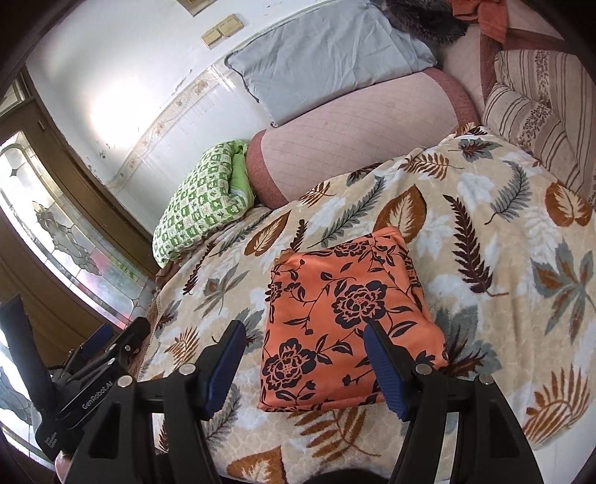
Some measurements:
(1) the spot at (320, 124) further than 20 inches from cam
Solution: yep
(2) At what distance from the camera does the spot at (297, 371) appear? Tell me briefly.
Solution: I'd say 10.2 inches.
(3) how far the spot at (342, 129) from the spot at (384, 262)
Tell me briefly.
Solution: approx 18.7 inches
